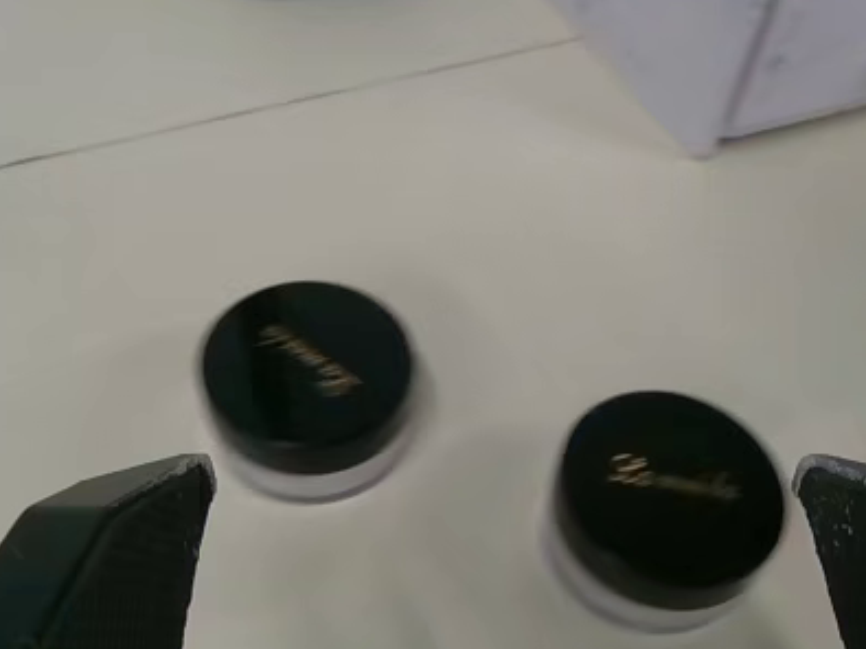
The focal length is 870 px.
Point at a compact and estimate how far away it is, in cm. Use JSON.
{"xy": [308, 362], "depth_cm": 21.2}
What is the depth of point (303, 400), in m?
0.206
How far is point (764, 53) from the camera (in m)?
0.270
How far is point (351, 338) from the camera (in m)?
0.218
